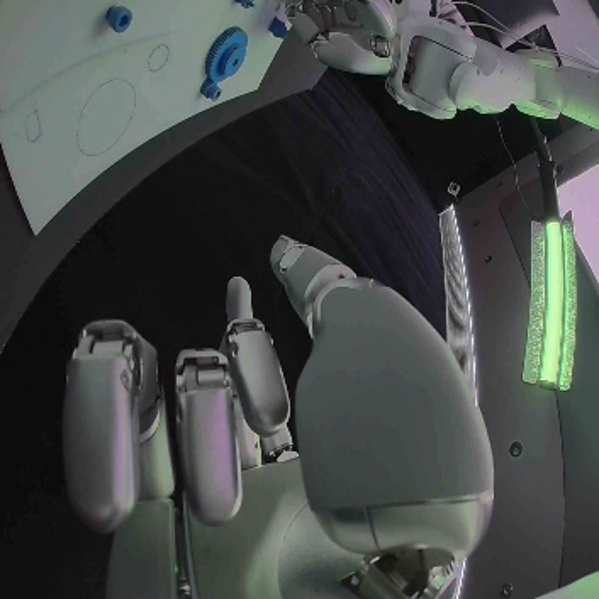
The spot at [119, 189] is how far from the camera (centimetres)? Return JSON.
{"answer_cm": 22.9}
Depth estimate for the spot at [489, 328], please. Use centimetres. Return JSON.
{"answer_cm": 136.0}
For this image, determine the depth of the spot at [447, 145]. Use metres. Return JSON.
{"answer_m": 2.235}
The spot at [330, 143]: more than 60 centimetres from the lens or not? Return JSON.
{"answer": true}
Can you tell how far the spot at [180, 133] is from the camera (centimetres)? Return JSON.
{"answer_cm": 28.0}
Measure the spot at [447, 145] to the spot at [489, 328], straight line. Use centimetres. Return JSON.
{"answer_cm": 191.6}
